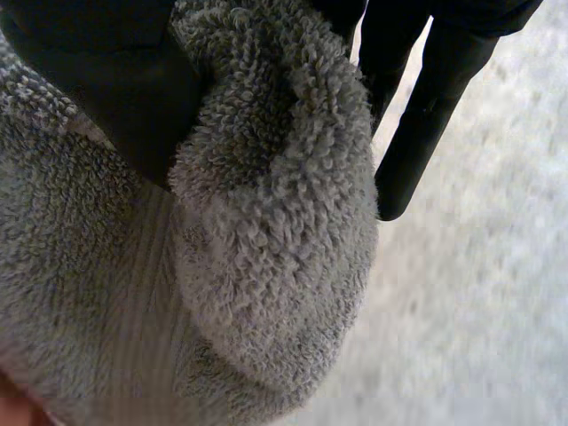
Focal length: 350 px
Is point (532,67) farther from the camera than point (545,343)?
Yep
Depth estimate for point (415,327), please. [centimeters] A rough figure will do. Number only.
47
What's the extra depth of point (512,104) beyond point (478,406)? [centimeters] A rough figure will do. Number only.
14
